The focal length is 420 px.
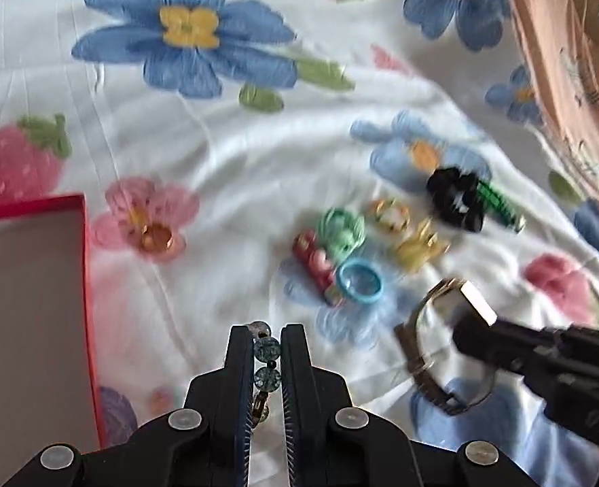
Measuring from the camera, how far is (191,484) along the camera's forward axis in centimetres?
6.7

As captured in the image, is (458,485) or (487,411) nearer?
(458,485)

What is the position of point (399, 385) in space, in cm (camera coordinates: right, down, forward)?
(6.6, 9.1, 25.6)

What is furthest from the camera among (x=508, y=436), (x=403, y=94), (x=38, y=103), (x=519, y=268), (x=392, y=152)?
(x=403, y=94)

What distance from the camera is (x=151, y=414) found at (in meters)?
0.204

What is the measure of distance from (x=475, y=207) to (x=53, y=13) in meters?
0.513

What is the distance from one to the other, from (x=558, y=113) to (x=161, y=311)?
833mm

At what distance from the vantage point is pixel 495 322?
0.200 m

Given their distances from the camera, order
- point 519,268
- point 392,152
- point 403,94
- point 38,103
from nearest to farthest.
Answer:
point 38,103 → point 519,268 → point 392,152 → point 403,94

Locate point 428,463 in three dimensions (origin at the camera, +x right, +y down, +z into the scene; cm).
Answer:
(2.6, 4.3, 7.2)

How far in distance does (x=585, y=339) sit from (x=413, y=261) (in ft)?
0.535

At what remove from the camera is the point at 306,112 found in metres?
0.426

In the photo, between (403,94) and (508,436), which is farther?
(403,94)

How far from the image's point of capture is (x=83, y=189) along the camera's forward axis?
28.9cm

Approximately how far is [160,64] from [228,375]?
1.358ft

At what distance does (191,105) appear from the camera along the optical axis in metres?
0.378

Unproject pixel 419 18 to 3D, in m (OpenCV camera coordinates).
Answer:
(0.220, -0.396, 0.648)

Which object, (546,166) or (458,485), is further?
(546,166)

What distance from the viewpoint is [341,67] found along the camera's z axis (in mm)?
531

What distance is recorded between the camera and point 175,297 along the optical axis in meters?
0.259

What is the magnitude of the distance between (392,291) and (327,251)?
0.059 meters

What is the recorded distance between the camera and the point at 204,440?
3.00 inches

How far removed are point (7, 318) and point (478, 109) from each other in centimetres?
73.2
